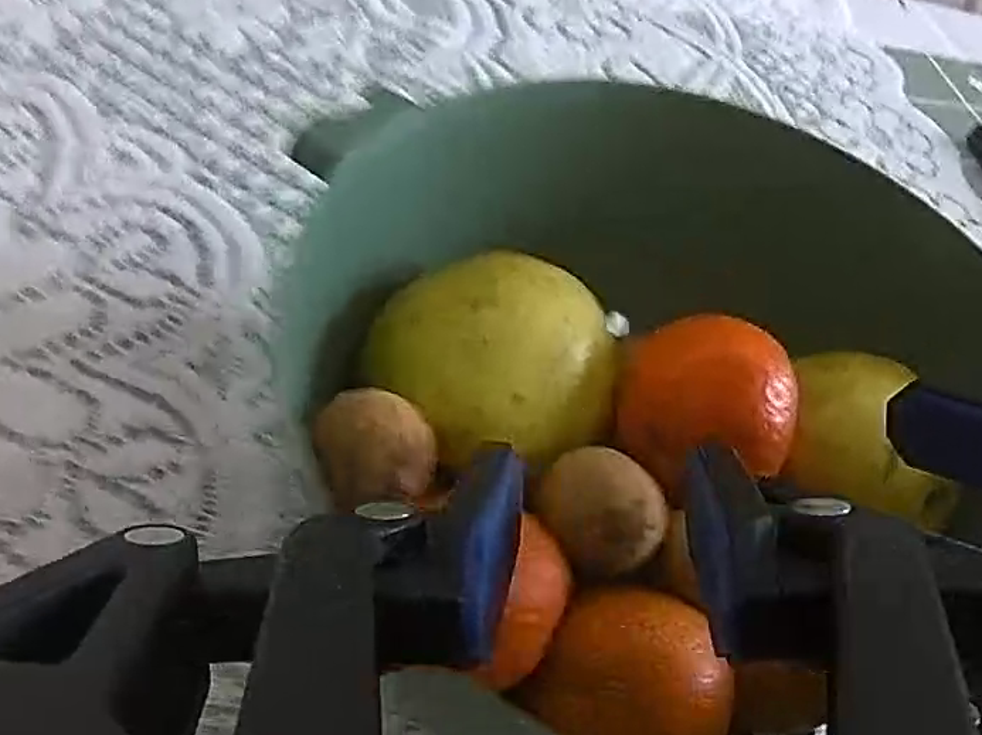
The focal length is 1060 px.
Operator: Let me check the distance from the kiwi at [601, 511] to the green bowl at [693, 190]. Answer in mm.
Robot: 111 millimetres
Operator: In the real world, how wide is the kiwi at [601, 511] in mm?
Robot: 24 millimetres
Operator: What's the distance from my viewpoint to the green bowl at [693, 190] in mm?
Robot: 293 millimetres
